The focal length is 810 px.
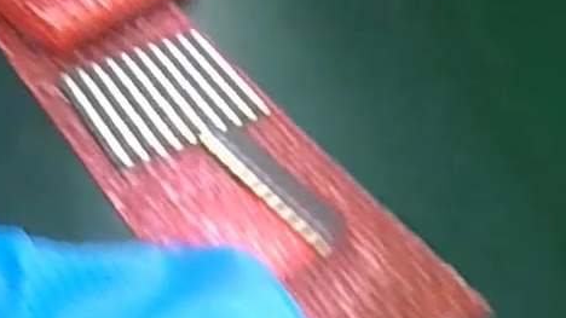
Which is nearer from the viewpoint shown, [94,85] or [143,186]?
[143,186]

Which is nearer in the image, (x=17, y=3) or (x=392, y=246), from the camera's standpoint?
(x=392, y=246)

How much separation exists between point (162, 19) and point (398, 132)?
7.90 inches

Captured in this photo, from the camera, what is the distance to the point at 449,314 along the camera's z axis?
0.383 metres

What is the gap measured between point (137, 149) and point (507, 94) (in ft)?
0.816

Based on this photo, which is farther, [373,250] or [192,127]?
[192,127]

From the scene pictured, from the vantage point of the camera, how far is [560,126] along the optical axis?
1.774 feet

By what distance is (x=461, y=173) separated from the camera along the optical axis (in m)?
0.599

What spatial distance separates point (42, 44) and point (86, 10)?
35mm

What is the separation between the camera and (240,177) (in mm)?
430

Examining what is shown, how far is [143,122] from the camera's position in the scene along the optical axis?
0.457 meters

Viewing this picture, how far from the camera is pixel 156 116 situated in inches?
18.13

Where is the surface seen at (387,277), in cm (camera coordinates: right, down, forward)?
(5.0, 5.7, 39.2)

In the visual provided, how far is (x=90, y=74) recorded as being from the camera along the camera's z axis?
476 mm

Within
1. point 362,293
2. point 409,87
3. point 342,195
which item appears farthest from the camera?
point 409,87

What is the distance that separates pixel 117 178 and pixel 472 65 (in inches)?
10.03

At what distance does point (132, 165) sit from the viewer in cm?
43.2

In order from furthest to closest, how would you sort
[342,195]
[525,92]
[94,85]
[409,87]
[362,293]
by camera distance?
[409,87] > [525,92] > [94,85] > [342,195] > [362,293]

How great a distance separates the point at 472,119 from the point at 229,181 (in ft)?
0.699

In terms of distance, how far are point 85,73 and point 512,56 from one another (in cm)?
26.5

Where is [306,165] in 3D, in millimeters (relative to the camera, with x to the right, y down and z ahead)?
(12, 3, 440)

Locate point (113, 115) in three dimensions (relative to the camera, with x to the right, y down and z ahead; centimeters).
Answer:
(-9.8, -2.5, 45.7)

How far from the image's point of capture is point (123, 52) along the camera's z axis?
489mm
